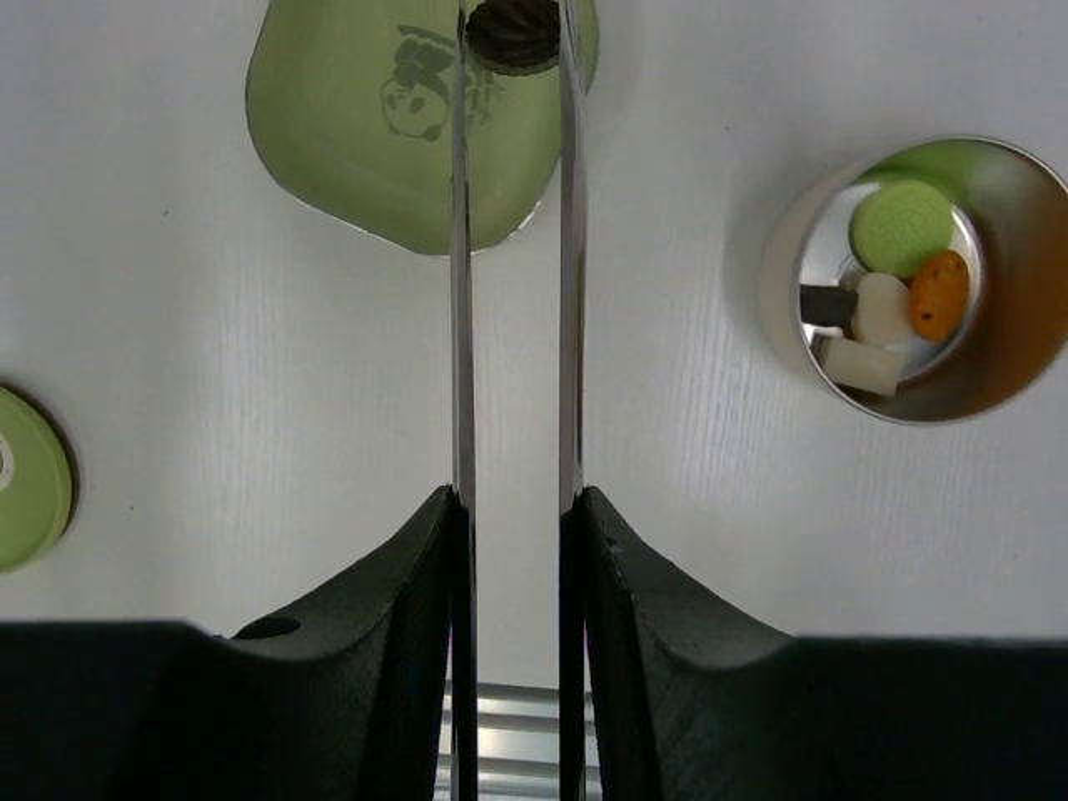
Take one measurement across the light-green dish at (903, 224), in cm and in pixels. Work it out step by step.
Physical size ≈ 3.9 cm
Edge pixels: (873, 193), (926, 257)
Size in pixels = √((926 - 873)² + (257 - 193)²) = 83 px
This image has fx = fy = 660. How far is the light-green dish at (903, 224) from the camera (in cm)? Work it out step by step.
Distance = focal length × physical size / size in pixels = 660 × 3.9 / 83 = 31.0 cm
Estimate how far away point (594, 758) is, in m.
0.379
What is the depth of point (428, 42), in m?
0.308
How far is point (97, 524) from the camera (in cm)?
37.0
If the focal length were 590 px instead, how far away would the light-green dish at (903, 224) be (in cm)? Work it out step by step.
Distance = focal length × physical size / size in pixels = 590 × 3.9 / 83 = 27.7 cm
